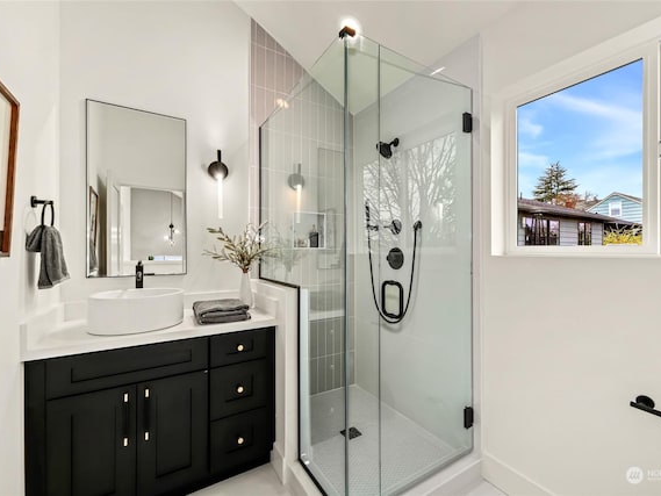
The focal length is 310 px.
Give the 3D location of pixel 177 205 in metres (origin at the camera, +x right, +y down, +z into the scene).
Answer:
(-1.04, -0.29, 2.15)

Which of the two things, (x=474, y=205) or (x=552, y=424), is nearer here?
(x=552, y=424)

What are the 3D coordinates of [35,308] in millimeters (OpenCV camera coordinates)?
(-1389, 285, 1512)

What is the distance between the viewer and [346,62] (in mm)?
1413

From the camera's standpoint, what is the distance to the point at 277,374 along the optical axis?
6.16 ft

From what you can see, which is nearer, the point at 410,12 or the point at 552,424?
the point at 552,424

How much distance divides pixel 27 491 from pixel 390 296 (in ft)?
6.05

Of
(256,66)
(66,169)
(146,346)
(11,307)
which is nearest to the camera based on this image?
(11,307)

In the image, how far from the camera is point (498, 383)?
5.52ft

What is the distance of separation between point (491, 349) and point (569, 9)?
5.54 ft

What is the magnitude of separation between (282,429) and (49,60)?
2.34 m

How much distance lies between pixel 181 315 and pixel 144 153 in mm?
1100

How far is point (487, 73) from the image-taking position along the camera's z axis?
174 centimetres

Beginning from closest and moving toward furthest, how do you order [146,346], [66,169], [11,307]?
[11,307]
[146,346]
[66,169]

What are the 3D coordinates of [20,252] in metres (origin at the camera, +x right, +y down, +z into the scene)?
(-1.30, 0.02, 1.35)

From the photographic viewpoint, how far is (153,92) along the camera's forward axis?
6.87 feet

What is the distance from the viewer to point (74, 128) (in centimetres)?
188

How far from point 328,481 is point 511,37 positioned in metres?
2.46

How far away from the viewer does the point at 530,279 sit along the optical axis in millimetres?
1526

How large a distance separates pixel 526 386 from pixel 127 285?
240cm

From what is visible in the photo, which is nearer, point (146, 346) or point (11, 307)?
point (11, 307)

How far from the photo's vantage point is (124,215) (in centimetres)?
202

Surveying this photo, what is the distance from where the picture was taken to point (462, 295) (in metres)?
1.83
